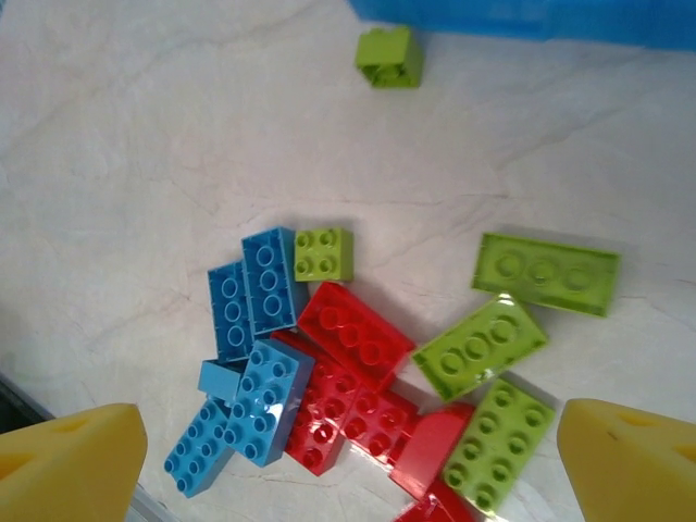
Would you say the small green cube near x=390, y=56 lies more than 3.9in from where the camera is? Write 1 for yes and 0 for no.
1
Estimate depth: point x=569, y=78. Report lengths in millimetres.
226mm
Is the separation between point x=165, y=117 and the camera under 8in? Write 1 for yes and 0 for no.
0
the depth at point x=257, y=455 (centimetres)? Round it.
23cm
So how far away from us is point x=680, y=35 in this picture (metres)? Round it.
0.18m
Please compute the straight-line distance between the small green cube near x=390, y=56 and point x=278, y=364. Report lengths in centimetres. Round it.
18cm
